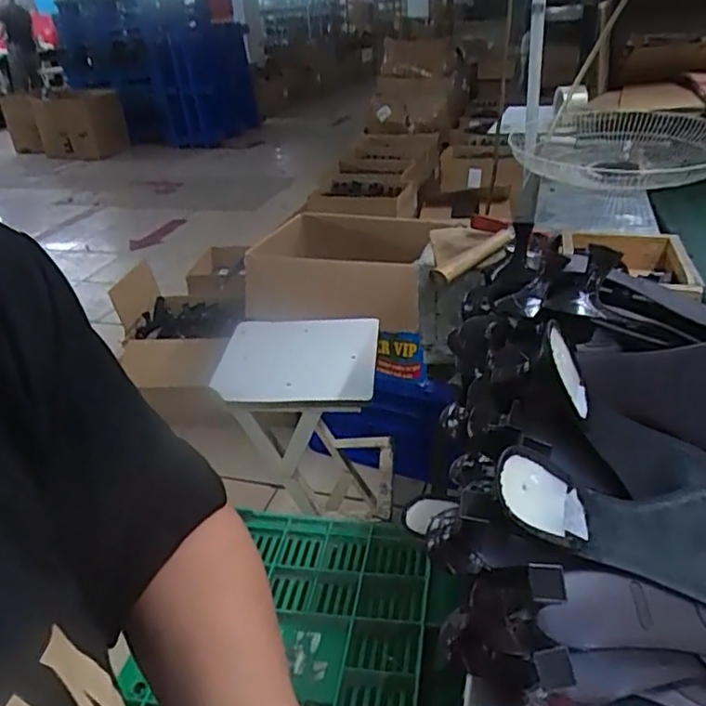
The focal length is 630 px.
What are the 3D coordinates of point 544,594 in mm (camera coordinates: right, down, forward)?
(103, 130, 338)

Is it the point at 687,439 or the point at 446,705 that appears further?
the point at 446,705

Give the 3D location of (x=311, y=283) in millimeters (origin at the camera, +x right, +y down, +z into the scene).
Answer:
(-110, -184, 1682)

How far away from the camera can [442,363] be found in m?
1.01

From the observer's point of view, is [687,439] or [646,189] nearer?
[687,439]

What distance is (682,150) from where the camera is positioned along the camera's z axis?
1.47 metres

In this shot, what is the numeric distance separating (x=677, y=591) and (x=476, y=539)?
0.399 ft

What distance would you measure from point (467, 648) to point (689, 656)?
0.416ft

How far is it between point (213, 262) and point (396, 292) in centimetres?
123.7

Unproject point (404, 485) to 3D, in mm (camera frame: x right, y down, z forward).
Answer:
(148, 380, 1811)

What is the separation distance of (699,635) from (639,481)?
0.331ft

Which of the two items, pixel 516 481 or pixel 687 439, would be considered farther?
pixel 687 439

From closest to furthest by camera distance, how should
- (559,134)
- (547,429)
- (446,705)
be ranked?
1. (547,429)
2. (446,705)
3. (559,134)

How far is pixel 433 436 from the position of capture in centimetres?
168.6

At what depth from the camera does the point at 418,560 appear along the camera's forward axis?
0.79 metres

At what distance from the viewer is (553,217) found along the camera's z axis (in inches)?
45.94

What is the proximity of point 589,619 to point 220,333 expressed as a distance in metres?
1.81

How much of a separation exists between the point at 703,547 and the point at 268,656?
0.928 feet

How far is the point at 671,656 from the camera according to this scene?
0.36m

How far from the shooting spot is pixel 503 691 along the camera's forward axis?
388mm

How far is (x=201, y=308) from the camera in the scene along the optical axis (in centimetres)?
214.4

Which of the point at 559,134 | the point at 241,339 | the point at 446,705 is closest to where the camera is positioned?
the point at 446,705

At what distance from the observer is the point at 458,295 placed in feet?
2.85
